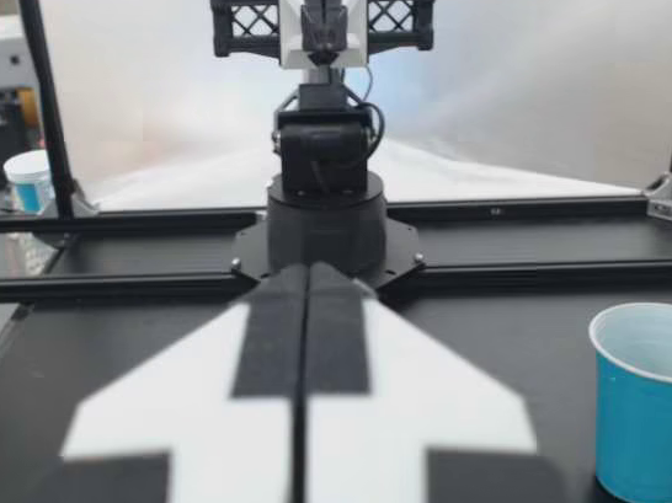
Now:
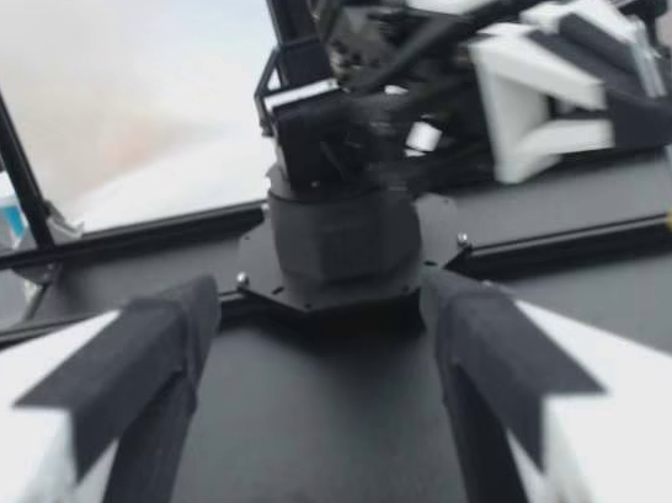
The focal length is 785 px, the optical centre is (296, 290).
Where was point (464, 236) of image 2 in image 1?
[420, 256]
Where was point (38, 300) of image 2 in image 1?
[55, 260]
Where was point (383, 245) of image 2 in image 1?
[354, 251]
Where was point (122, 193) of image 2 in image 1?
[137, 184]
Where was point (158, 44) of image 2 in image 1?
[190, 64]
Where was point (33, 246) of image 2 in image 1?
[55, 216]
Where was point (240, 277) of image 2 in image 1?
[235, 261]
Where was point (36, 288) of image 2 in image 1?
[52, 250]
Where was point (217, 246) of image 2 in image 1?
[213, 239]
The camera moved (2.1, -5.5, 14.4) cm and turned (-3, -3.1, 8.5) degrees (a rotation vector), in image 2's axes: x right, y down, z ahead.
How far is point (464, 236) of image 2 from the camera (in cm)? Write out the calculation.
Same point in image 1: (420, 256)
Lens distortion: small
Corrected for the turn = (420, 256) rotated by (3, 3.1, -8.5) degrees = (455, 193)
Shift in y = 193 − 236 = -43 px
Pixels from centre = 193 − 290 = -97 px
Depth = (focal length × move down − pixels from centre × move ahead) ÷ shift = (785 × (-5.5) − (-97) × 14.4) ÷ (-43) = (-4317.5 − (-1396.8)) ÷ (-43) = -2920.7 ÷ (-43) = 67.9 cm
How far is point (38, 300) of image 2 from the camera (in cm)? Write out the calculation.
Same point in image 1: (55, 260)
Lens distortion: small
Corrected for the turn = (55, 260) rotated by (3, 3.1, -8.5) degrees = (95, 252)
Shift in x = 95 − 38 = 57 px
Pixels from centre = 95 − 296 = -201 px
Depth = (focal length × move right − pixels from centre × move ahead) ÷ shift = (785 × 2.1 − (-201) × 14.4) ÷ 57 = (1648.5 − (-2894.4)) ÷ 57 = 4542.9 ÷ 57 = 79.7 cm
